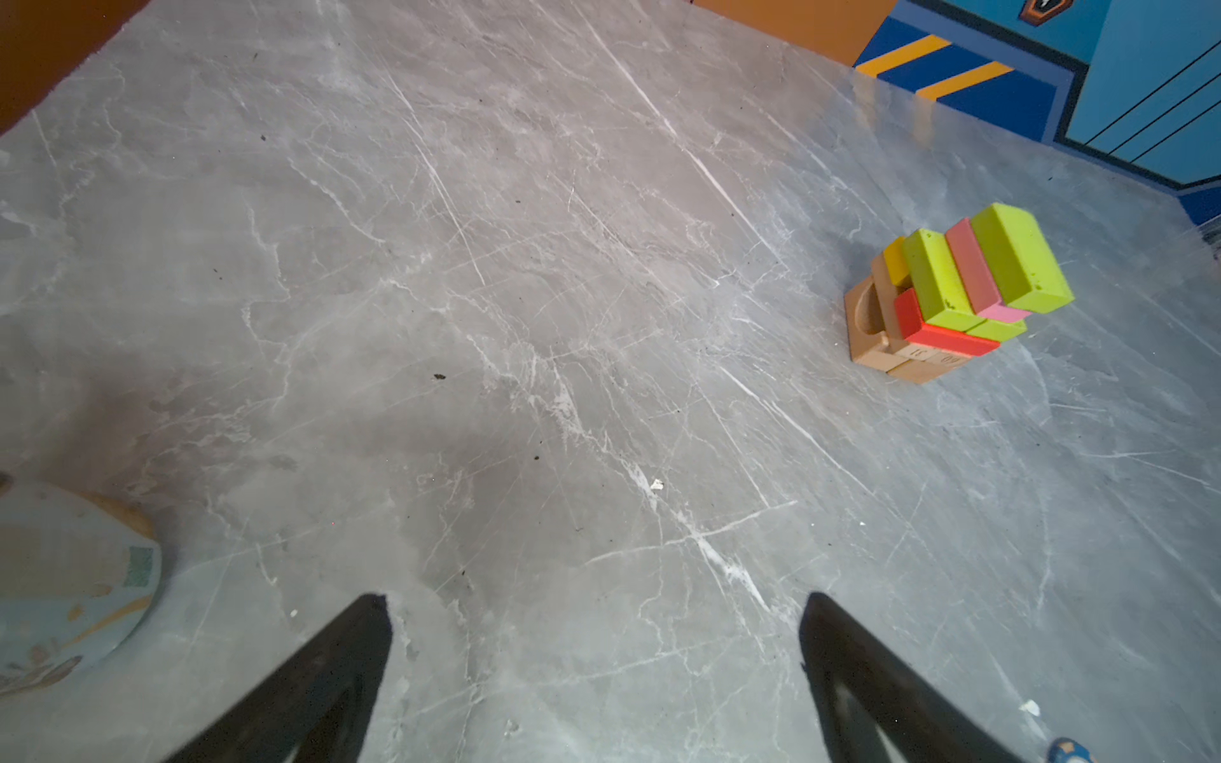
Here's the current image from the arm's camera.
Operator: is the lime green block at [1032, 284] thinner than 4.8 centimeters across
Robot: Yes
Operator: what is distance of the wood block at [989, 306] to the camera
Robot: Roughly 25 centimeters
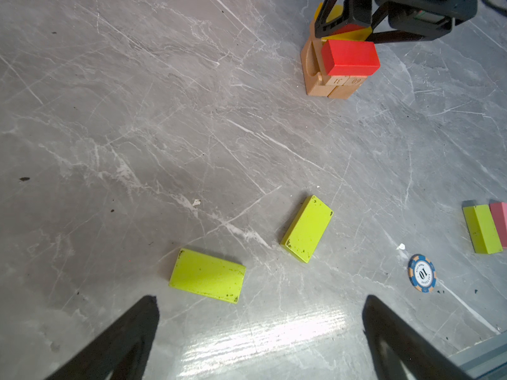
Operator: what is distance of the lime green block at [203, 275] to the camera
Robot: Roughly 18 centimeters
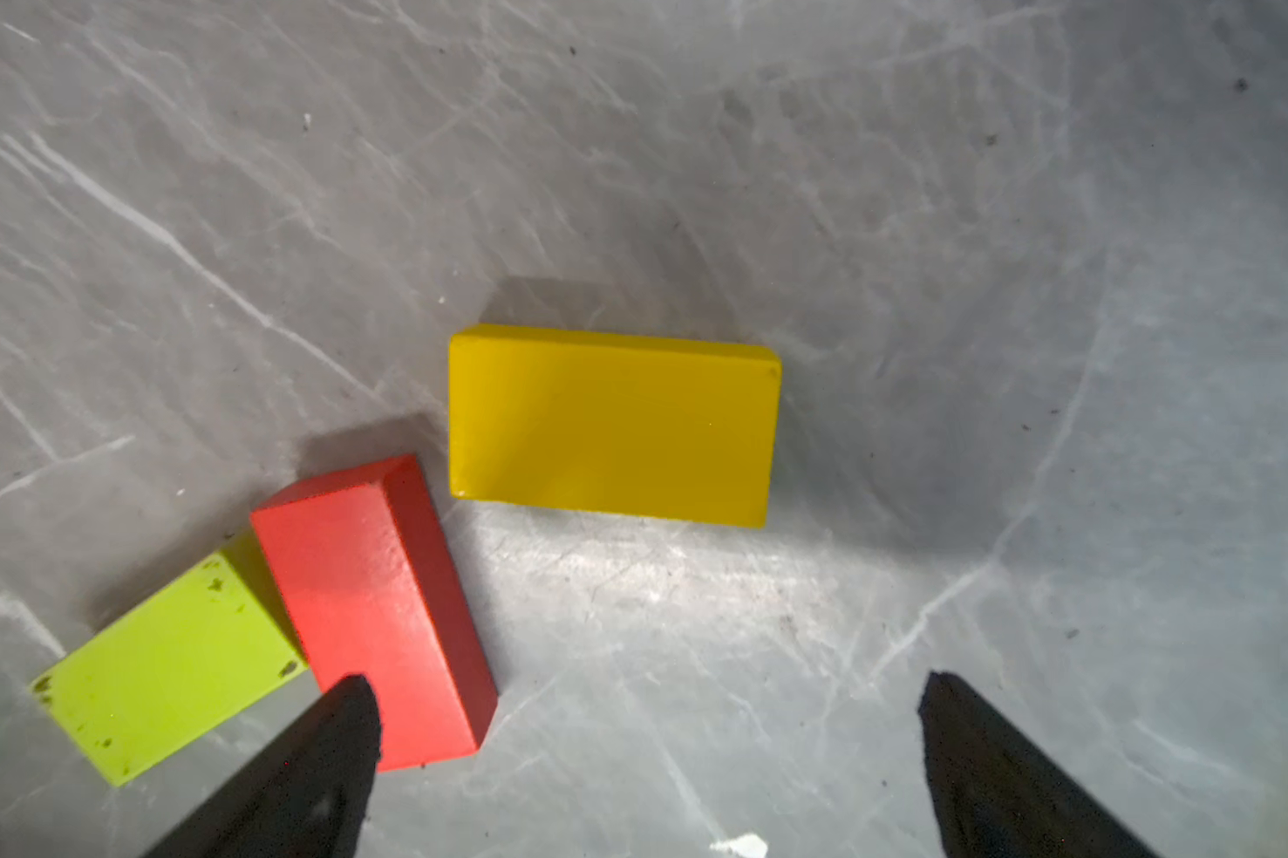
Operator: what is distance of the red block at [350, 529] to the camera
Robot: Roughly 12 centimeters
